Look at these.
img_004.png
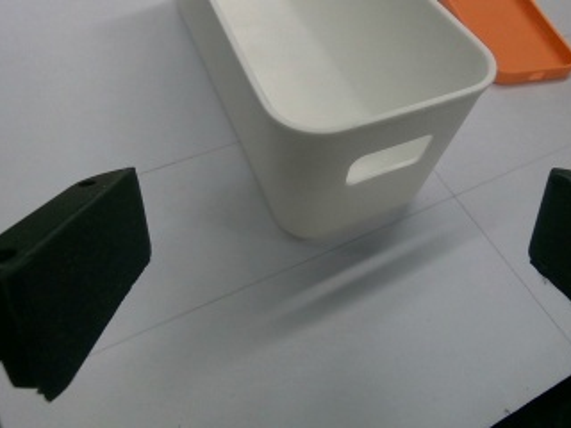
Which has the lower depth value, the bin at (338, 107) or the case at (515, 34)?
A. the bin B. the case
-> A. the bin
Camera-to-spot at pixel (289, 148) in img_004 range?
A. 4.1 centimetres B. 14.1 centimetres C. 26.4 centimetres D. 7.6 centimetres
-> B. 14.1 centimetres
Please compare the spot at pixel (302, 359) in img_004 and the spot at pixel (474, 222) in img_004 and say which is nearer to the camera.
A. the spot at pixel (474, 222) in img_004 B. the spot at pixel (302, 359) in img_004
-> B. the spot at pixel (302, 359) in img_004
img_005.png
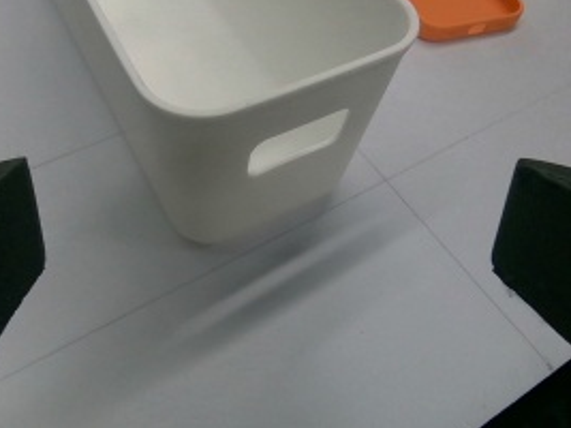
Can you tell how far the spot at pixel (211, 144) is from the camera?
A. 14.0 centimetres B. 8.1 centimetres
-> A. 14.0 centimetres
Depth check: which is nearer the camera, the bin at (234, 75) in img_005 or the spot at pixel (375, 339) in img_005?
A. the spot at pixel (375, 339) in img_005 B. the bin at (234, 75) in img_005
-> A. the spot at pixel (375, 339) in img_005
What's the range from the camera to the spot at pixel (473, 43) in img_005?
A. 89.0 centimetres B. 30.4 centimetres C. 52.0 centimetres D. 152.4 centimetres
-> B. 30.4 centimetres
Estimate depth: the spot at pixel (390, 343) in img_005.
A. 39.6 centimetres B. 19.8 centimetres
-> B. 19.8 centimetres
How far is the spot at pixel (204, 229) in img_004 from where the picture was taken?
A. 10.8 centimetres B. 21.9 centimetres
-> B. 21.9 centimetres
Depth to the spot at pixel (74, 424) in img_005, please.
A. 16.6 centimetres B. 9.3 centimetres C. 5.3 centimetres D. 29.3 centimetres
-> A. 16.6 centimetres
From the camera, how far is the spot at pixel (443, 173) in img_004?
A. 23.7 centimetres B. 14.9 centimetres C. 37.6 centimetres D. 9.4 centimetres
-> A. 23.7 centimetres
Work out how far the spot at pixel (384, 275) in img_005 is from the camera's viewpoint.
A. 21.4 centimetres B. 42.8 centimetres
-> A. 21.4 centimetres
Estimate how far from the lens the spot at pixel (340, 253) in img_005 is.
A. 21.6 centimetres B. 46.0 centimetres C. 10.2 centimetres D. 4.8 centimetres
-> A. 21.6 centimetres
